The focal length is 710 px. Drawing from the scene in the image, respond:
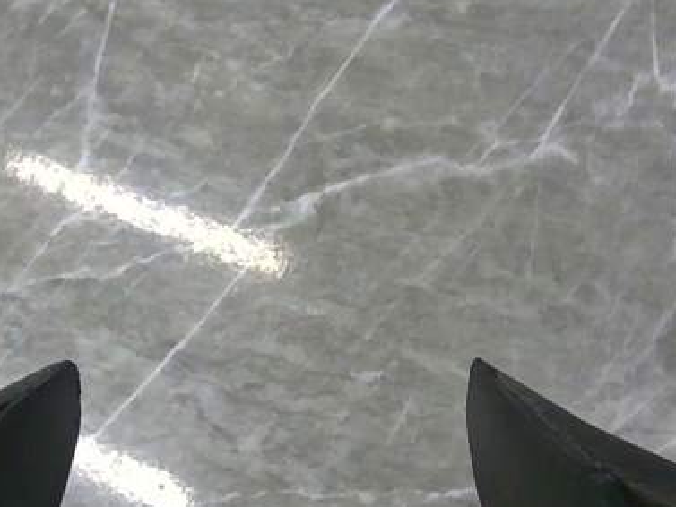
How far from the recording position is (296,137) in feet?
1.357

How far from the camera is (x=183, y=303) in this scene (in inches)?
16.01

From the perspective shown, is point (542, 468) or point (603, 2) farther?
point (603, 2)

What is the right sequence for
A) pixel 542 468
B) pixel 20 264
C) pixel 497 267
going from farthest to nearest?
pixel 20 264 → pixel 497 267 → pixel 542 468

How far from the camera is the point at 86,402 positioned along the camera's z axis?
0.404 m

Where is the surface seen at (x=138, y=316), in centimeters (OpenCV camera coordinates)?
(-11.8, 3.7, 40.8)

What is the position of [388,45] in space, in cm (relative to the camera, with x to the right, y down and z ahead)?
(2.8, -11.9, 41.6)

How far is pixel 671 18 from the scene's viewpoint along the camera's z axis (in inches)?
15.79

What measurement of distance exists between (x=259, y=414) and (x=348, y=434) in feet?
0.170

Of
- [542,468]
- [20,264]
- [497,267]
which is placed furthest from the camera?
[20,264]

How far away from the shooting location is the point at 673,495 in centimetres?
8.0

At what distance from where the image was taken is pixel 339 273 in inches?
15.73

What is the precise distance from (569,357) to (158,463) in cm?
23.6

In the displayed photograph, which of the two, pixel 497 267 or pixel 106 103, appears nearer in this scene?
pixel 497 267

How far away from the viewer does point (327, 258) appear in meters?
0.402

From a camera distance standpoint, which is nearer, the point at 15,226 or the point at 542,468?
the point at 542,468

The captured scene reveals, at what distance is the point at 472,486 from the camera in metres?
0.376

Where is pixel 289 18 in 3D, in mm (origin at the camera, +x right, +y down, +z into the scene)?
(-29, -139, 425)

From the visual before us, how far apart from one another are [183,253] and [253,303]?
0.170ft

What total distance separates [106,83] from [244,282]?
0.153m

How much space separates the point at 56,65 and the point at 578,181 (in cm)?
32.0

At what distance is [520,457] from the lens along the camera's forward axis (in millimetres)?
113
